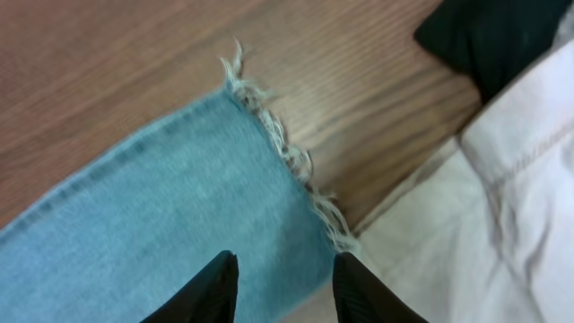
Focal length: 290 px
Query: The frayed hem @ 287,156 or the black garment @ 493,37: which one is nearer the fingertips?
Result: the frayed hem
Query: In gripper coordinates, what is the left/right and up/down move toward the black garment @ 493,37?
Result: right: 10.3 cm; up: 6.7 cm
